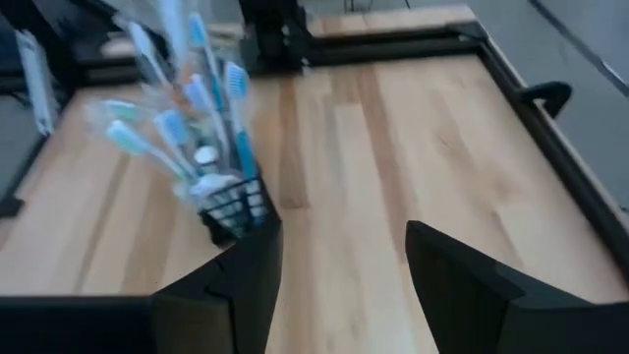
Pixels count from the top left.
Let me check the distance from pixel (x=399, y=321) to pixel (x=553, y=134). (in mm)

Around 330 millimetres.

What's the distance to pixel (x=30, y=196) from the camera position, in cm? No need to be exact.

Estimated at 43 centimetres.

